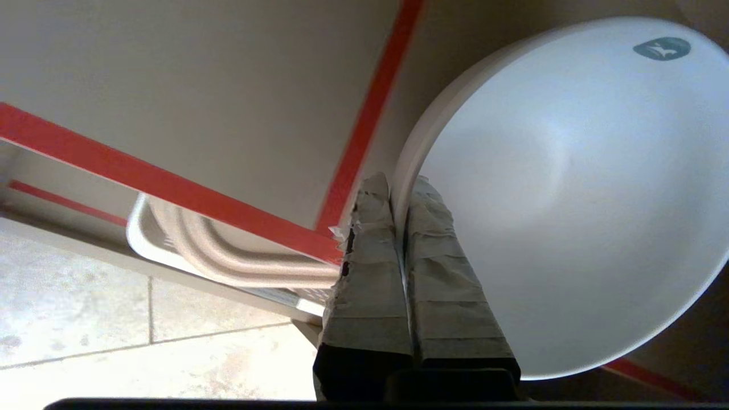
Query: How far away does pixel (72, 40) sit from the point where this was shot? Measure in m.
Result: 0.107
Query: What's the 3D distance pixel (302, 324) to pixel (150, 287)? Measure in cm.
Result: 23.4
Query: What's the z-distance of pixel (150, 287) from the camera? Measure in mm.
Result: 547
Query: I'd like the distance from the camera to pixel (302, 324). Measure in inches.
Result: 21.6
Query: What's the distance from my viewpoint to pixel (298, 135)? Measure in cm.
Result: 14.1
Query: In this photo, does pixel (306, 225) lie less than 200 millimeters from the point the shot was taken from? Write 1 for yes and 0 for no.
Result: 1
